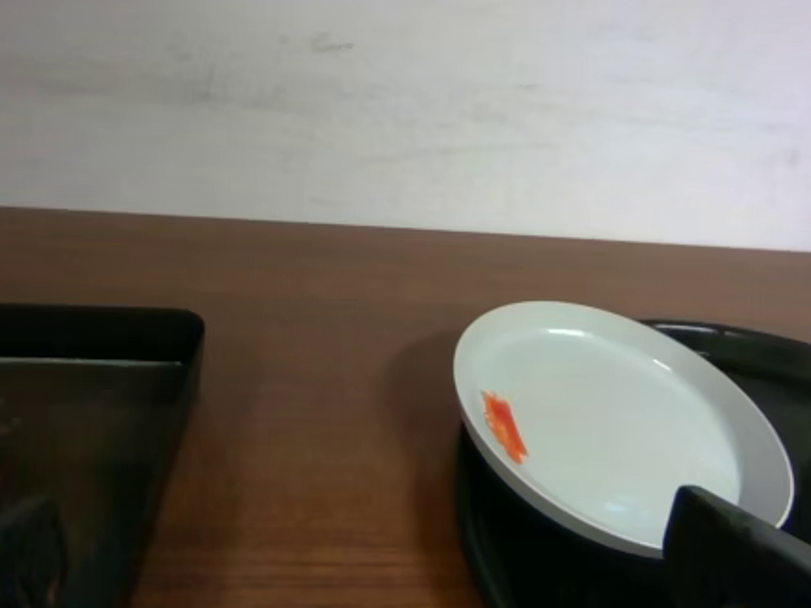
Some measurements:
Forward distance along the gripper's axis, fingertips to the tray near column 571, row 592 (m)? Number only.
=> 0.12
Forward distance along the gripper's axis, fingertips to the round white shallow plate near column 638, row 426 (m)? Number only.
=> 0.22
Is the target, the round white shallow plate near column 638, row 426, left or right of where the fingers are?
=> right
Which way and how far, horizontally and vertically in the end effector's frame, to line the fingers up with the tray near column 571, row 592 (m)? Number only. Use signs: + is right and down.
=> [0.09, 0.16]
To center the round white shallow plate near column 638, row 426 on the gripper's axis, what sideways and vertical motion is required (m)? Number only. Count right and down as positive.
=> [0.16, 0.15]
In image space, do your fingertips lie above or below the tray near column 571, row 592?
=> above
